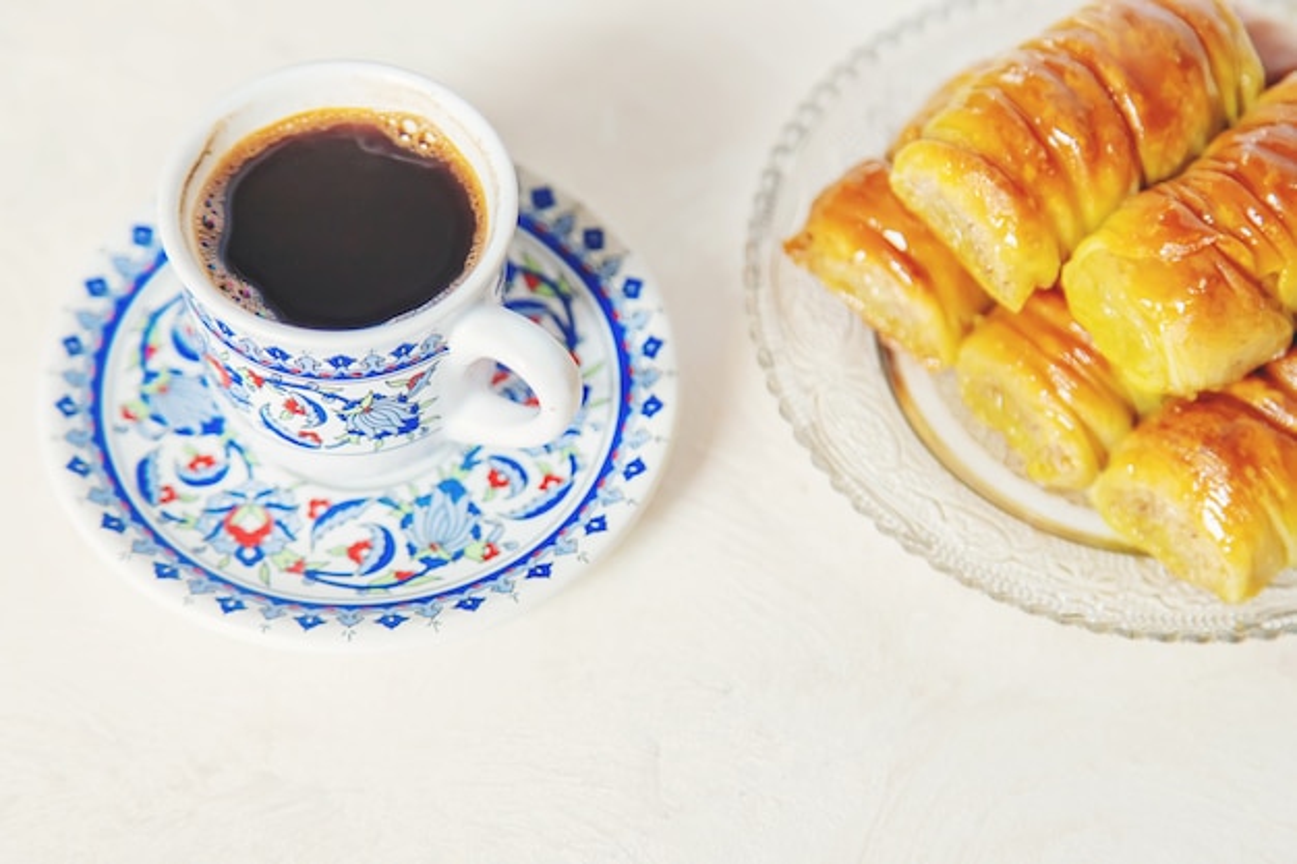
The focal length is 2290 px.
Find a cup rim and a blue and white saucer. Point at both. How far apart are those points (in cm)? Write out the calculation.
Cup rim: pixel (324, 77), depth ≈ 42.6 cm
Blue and white saucer: pixel (340, 535), depth ≈ 42.6 cm
Offset across the image ≈ 8.5 cm
Depth offset = 42.6 − 42.6 = 0.0 cm
Straight-line distance = √(offset across the image² + depth offset²) = √(8.5² + 0.0²) = 8.5 cm
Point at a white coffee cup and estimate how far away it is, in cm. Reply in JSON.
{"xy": [390, 359], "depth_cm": 40.2}
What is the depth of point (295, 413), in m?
0.414
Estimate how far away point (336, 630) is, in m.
0.406
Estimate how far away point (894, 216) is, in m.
0.450
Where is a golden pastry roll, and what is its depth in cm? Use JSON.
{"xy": [887, 266], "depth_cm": 44.7}
